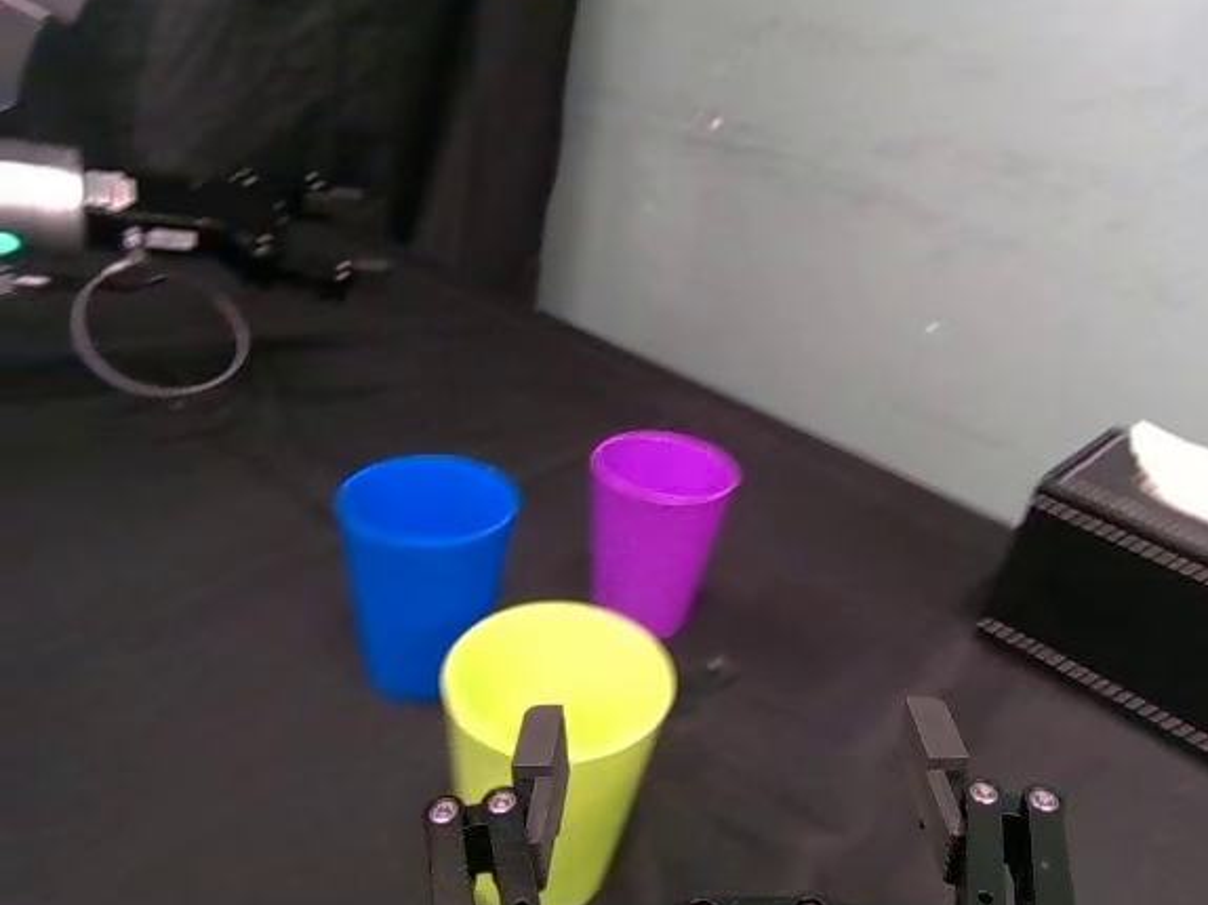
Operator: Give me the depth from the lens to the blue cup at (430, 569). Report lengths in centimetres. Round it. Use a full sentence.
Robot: The distance from the camera to the blue cup at (430, 569) is 29 cm.
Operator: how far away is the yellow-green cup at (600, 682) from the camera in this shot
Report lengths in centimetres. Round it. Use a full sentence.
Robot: Looking through the camera, the yellow-green cup at (600, 682) is about 27 cm away.
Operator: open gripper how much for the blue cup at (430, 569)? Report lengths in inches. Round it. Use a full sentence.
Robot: Side to side, the width of the blue cup at (430, 569) is about 2 in.
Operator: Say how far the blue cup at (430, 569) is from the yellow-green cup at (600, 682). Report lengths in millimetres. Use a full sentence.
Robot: As the crow flies, the blue cup at (430, 569) to the yellow-green cup at (600, 682) is 72 mm.
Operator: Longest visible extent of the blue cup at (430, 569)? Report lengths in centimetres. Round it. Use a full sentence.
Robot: At full length, the blue cup at (430, 569) measures close to 10 cm.
